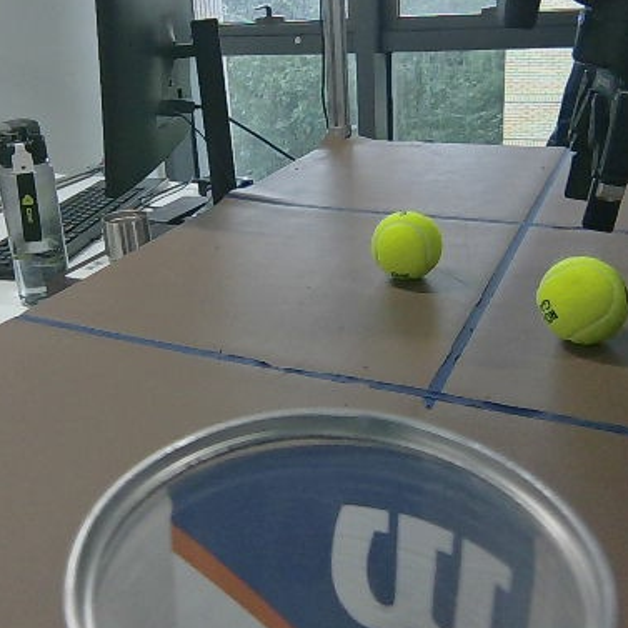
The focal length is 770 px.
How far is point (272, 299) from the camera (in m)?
0.734
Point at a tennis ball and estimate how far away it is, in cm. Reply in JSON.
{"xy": [583, 299], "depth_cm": 58.4}
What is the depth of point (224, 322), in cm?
69.2
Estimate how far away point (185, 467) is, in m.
0.489
